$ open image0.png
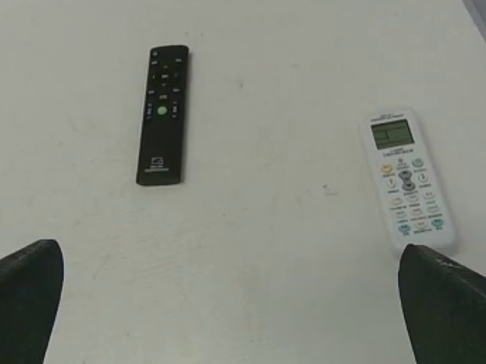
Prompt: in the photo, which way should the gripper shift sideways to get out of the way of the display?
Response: left

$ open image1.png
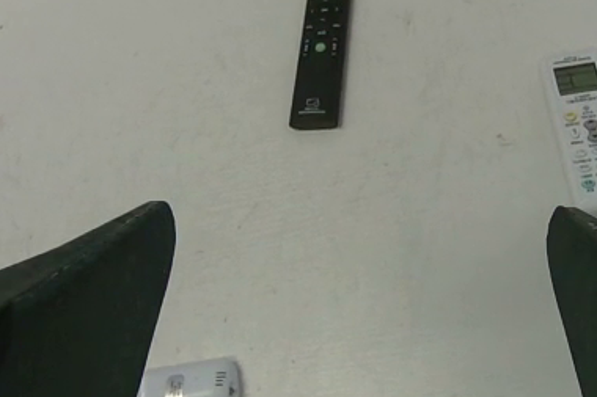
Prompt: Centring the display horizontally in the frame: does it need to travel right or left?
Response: left

